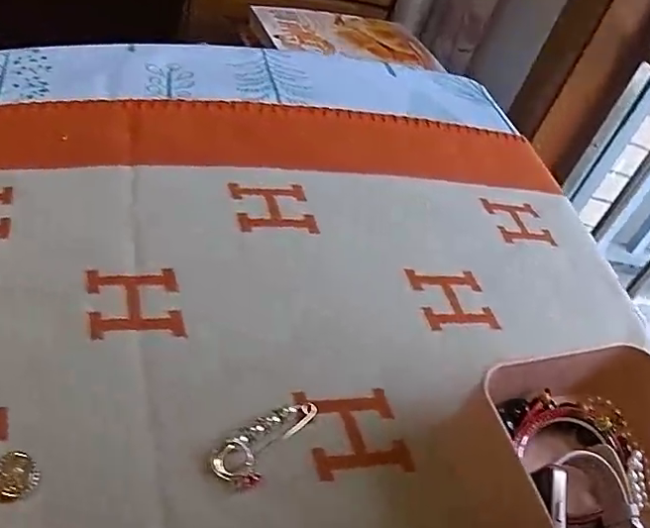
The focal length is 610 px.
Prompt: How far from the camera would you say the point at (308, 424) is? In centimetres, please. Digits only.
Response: 26.2

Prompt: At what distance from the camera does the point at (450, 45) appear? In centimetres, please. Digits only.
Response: 103.3

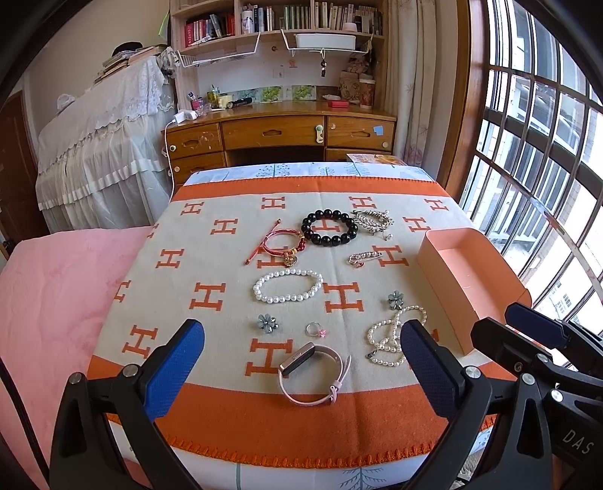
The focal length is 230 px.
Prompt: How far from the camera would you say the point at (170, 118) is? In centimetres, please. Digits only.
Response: 103.8

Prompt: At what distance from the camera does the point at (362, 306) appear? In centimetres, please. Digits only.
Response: 26.9

